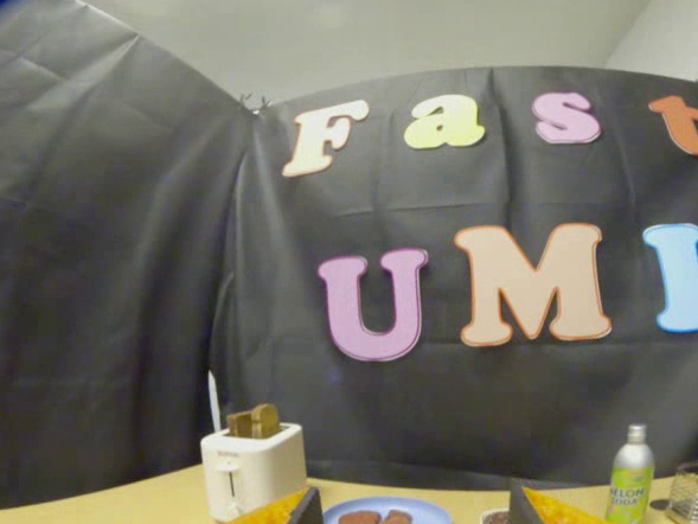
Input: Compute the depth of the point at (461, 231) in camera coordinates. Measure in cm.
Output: 92.6
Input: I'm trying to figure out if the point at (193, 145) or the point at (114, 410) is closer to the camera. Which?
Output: point at (114, 410)
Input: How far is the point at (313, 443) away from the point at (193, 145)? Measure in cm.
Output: 113.3
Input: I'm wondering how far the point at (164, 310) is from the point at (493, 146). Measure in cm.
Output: 100.2
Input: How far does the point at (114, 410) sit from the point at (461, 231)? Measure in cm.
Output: 97.1
